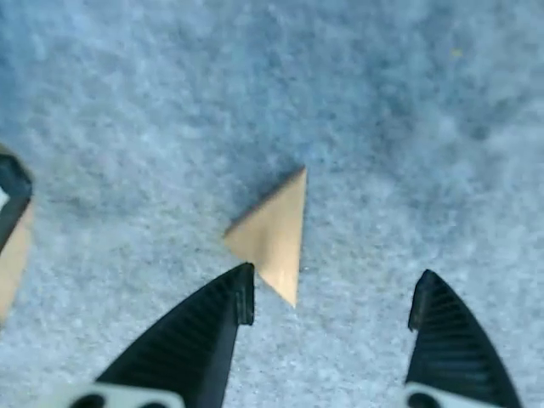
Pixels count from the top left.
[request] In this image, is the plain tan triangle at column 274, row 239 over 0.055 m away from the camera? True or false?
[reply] true
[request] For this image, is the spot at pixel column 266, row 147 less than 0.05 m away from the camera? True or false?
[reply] false
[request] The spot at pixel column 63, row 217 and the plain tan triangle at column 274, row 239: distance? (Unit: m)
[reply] 0.069
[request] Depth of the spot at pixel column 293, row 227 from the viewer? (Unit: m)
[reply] 0.117
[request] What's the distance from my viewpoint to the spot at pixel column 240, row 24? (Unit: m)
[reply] 0.099
